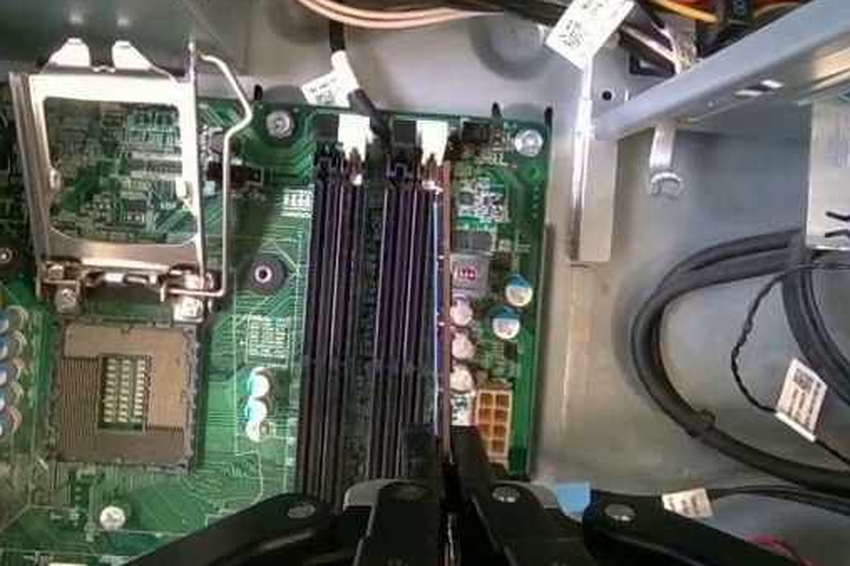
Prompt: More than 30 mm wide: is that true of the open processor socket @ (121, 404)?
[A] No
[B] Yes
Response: [B] Yes

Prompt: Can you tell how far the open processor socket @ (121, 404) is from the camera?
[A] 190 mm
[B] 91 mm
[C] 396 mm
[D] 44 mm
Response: [A] 190 mm

